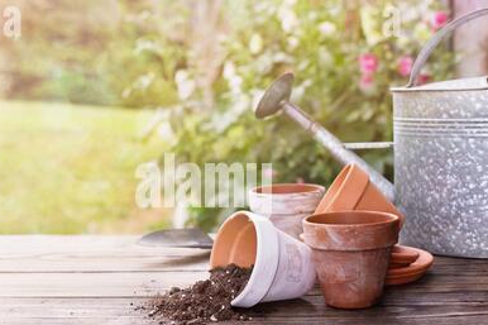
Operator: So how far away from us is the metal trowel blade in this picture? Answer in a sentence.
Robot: It's 161 cm away.
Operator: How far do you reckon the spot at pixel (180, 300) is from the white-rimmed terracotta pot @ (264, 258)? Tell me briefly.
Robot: Around 12 cm.
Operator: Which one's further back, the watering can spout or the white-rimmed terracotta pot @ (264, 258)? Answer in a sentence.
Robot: That would be the watering can spout.
